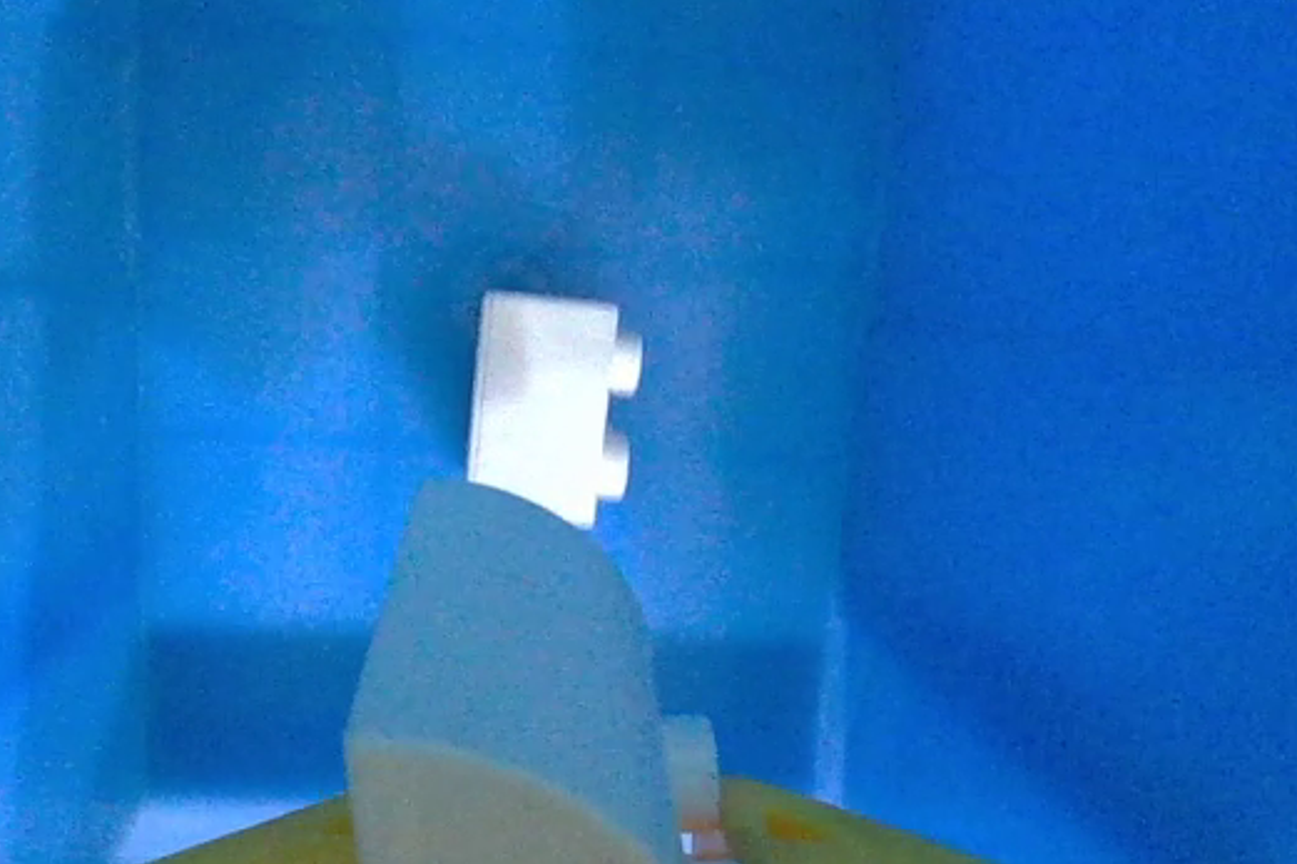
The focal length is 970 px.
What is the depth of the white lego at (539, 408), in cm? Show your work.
True size ≈ 1.9 cm
Edges: (474, 401), (605, 416)
Apparent size = sqrt((605 - 474)^2 + (416 - 401)^2) = 132 px
Depth = focal length * true size / apparent size = 970 * 1.9 / 132 = 14.0 cm
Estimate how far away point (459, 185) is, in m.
0.164
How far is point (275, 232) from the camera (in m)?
0.163
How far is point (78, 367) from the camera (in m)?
0.140
